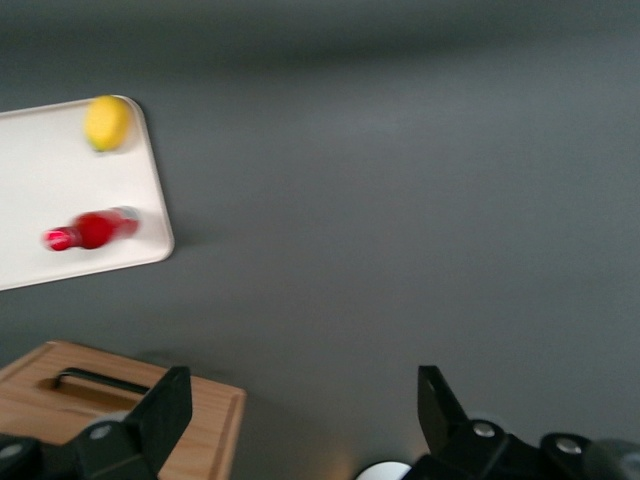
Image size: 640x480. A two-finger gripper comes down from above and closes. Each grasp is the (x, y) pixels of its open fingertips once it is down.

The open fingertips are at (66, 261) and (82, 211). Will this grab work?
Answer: Yes

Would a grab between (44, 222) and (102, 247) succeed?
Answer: Yes

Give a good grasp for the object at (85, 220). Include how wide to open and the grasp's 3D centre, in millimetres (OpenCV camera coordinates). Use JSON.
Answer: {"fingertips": [[73, 216], [81, 254]], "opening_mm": 47, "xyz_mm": [-302, -6, 468]}

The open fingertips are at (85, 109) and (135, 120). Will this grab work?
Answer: Yes

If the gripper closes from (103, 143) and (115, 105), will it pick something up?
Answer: No

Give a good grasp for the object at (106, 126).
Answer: [[84, 117], [133, 132]]

